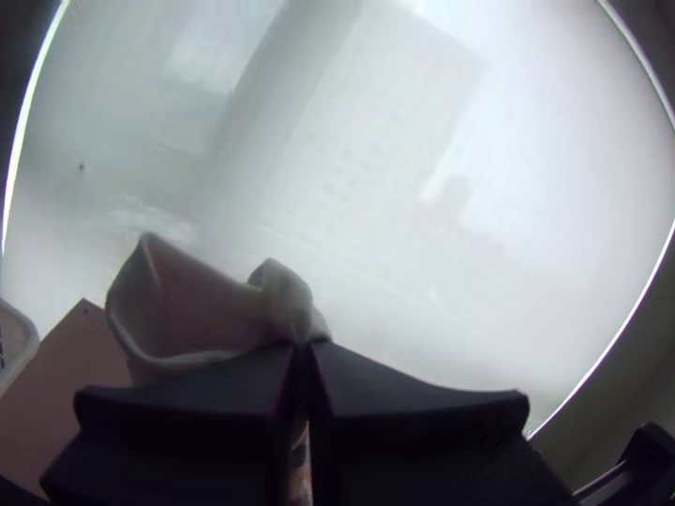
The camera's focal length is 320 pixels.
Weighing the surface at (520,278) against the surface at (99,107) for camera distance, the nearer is the surface at (99,107).
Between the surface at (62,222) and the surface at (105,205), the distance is 5.2 in.
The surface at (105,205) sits 20.0 in from the camera.
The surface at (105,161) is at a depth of 18.9 in.
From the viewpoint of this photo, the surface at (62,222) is 19.7 in away.
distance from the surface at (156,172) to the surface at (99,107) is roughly 7.4 in
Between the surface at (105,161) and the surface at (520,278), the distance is 36.5 in.
